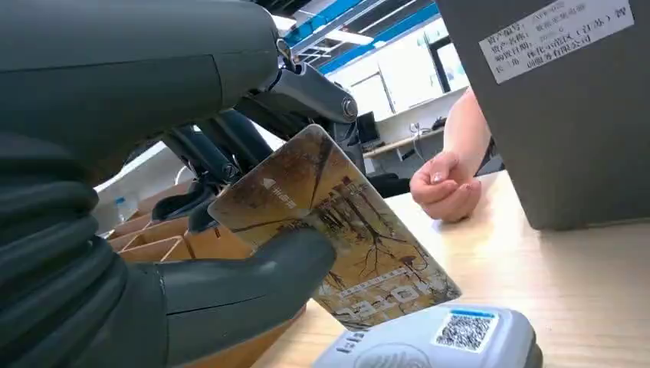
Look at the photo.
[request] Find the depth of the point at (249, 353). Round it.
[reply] Around 23 cm
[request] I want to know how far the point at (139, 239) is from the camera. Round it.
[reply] Around 28 cm
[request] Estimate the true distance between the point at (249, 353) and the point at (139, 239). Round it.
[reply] Around 14 cm
